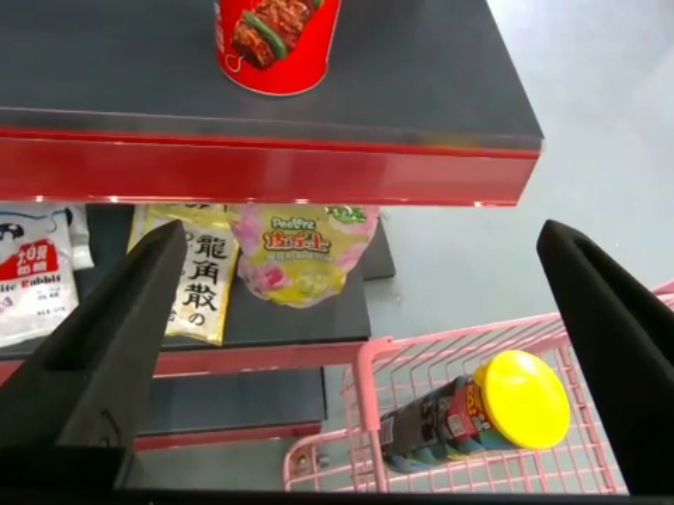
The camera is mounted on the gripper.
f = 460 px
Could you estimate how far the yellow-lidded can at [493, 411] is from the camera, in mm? 320 mm.
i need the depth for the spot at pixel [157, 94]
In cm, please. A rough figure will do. 24 cm.
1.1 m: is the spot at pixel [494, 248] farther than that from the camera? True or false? True.
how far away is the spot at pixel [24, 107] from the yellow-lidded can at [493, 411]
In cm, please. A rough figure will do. 33 cm.
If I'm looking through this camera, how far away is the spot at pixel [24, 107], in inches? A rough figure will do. 9 in.
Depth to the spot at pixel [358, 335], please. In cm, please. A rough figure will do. 64 cm.
